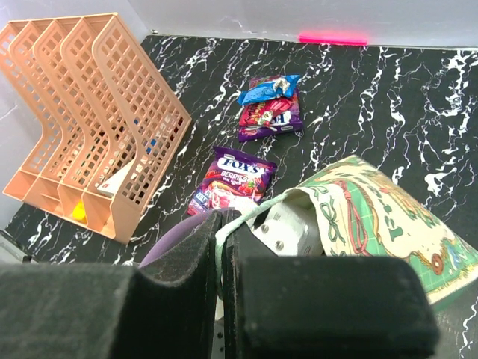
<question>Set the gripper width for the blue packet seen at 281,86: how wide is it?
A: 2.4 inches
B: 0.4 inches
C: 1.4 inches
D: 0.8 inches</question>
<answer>C</answer>
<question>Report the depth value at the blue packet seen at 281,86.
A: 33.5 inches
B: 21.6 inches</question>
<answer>B</answer>
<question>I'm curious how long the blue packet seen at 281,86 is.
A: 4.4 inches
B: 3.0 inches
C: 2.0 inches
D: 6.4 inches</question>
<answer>A</answer>
